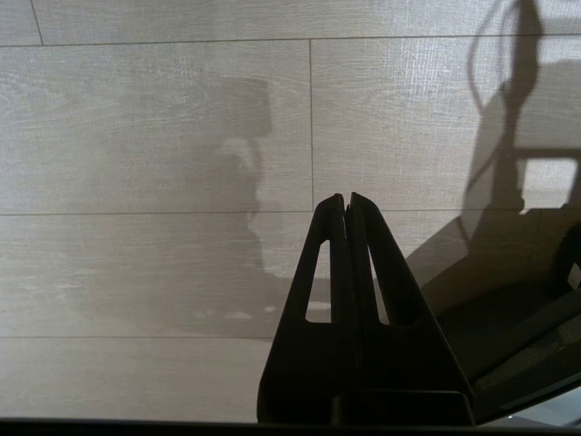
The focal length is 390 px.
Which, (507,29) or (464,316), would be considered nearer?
(507,29)

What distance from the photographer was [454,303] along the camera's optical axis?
20.46 inches

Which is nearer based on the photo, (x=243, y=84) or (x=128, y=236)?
(x=243, y=84)

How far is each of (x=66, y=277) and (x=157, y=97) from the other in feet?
0.936

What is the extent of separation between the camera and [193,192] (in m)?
0.484

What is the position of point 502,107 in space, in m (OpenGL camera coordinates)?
(0.230, 0.120, -0.417)

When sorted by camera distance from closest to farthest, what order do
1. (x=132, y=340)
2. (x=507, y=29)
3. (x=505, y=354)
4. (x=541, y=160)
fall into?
(x=505, y=354), (x=507, y=29), (x=541, y=160), (x=132, y=340)

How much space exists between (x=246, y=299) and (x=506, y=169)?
363 mm

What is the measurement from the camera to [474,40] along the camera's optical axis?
0.394 m

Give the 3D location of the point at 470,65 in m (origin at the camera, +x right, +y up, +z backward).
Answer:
(0.188, 0.160, -0.404)

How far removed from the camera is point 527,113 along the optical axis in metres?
0.417

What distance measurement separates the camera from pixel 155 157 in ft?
1.543

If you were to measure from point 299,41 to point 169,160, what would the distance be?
19.9cm

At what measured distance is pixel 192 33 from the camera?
414 mm

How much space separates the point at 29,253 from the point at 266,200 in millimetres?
329

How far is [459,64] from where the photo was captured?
405 mm

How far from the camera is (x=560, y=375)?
0.900 feet

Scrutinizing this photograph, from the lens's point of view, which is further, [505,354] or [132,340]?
[132,340]

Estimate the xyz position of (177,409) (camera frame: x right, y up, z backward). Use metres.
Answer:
(-0.180, -0.307, -0.638)

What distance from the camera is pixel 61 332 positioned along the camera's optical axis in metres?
0.591

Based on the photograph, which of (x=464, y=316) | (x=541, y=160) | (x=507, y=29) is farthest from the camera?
(x=464, y=316)

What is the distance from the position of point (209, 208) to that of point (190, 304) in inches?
5.83

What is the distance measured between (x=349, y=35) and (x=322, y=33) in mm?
28
